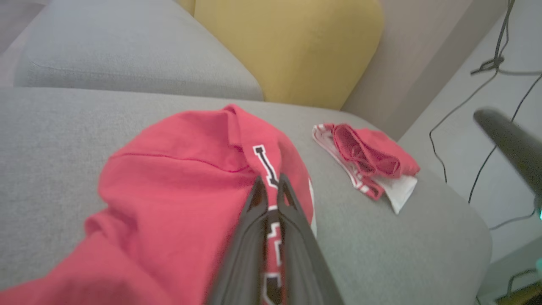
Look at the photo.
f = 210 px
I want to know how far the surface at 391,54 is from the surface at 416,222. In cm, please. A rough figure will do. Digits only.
59

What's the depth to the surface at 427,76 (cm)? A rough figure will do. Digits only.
63

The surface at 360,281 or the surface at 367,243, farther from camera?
surface at 367,243

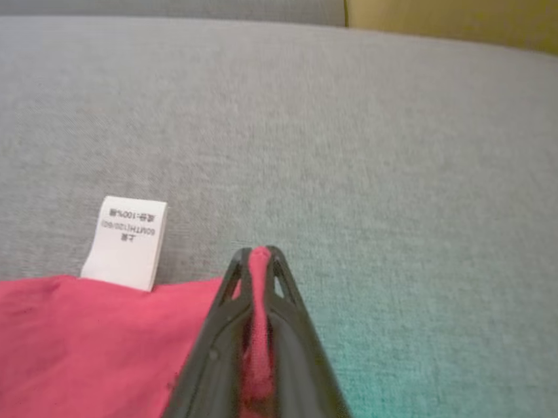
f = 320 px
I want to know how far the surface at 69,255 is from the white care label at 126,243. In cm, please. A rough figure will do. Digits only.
3

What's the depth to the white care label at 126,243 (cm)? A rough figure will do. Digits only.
11

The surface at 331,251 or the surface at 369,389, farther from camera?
surface at 331,251

